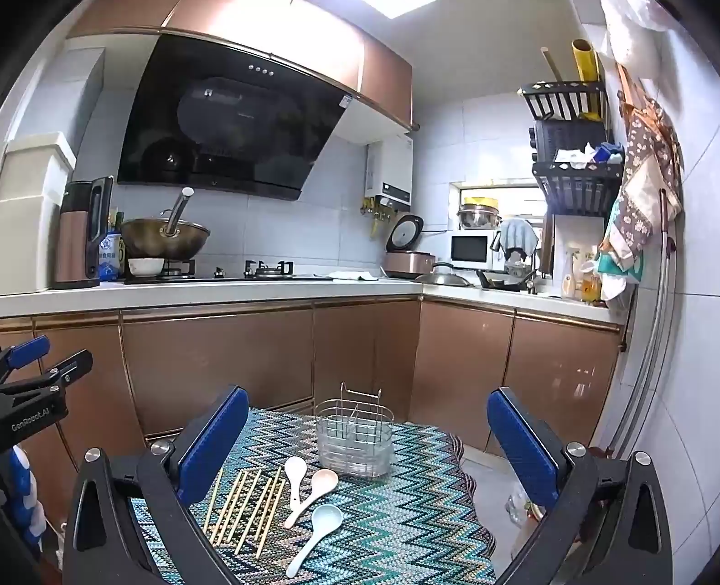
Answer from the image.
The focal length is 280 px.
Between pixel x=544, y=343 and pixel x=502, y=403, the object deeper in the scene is pixel x=544, y=343.
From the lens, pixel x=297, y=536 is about 0.299 meters away.
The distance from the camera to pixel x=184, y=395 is 0.588 meters.
